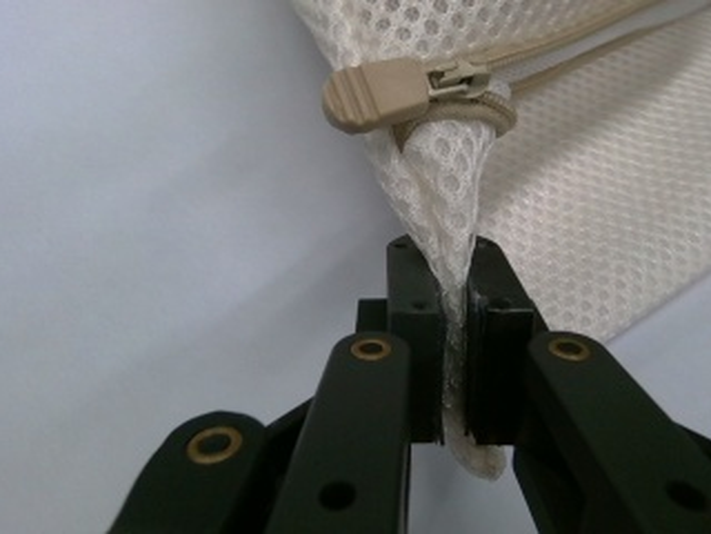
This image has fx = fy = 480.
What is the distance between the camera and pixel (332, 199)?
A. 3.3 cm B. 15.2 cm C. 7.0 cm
B

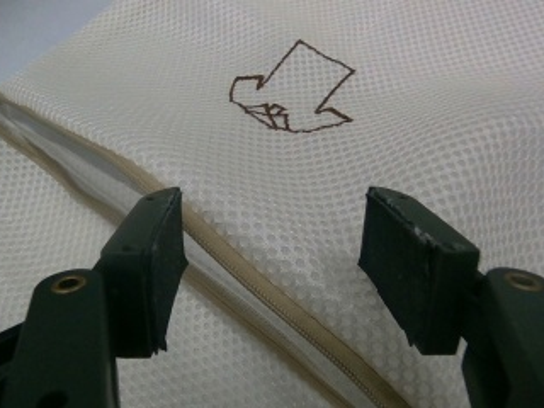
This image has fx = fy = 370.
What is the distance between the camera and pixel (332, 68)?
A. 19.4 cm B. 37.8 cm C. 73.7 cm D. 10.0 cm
A

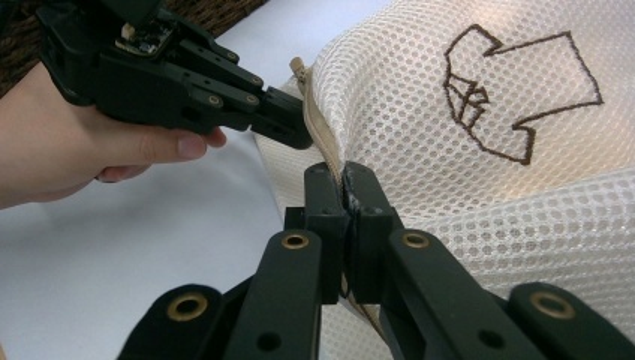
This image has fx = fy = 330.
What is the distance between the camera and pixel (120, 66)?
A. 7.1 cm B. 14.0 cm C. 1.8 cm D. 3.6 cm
B

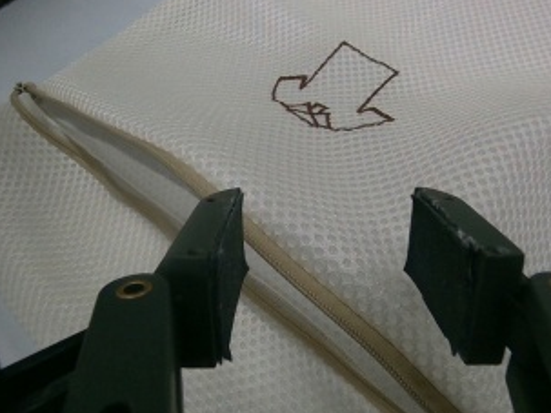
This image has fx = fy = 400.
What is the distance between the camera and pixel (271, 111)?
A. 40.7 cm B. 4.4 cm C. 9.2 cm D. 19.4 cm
D

